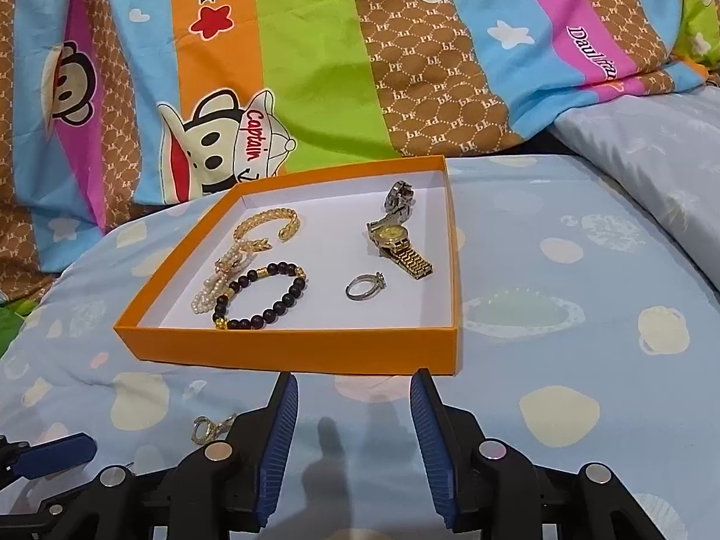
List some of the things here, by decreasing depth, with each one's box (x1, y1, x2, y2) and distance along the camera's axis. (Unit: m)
- gold bracelet: [233, 208, 300, 253], 0.295 m
- pearl bracelet: [191, 241, 255, 314], 0.270 m
- gold wristwatch: [368, 222, 433, 279], 0.239 m
- black bead bracelet: [212, 262, 307, 330], 0.221 m
- orange box: [114, 157, 461, 375], 0.212 m
- gold earring: [191, 414, 237, 446], 0.166 m

